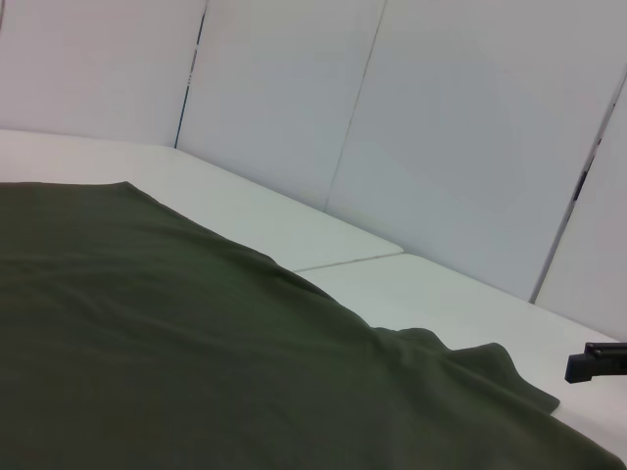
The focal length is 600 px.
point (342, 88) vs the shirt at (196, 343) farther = Point (342, 88).
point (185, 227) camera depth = 706 mm.
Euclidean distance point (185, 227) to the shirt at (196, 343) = 274 mm.
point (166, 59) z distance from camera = 1123 mm.
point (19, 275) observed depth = 477 mm.
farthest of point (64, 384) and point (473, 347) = Point (473, 347).
